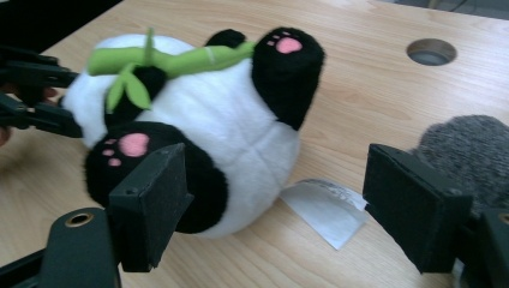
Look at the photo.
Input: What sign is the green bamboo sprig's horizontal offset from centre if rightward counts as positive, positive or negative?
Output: negative
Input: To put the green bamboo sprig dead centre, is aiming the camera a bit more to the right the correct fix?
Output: no
